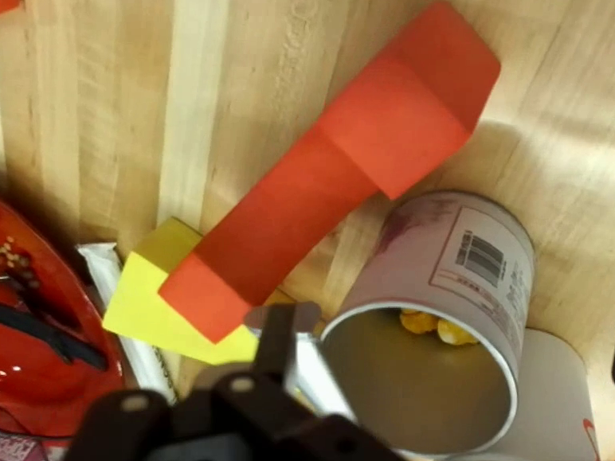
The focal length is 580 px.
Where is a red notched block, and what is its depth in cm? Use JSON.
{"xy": [399, 119], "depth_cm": 17.1}
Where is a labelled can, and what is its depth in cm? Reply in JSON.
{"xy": [431, 390], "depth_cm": 25.1}
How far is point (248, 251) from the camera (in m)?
0.239
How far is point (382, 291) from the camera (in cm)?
20.4
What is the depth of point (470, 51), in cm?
20.0
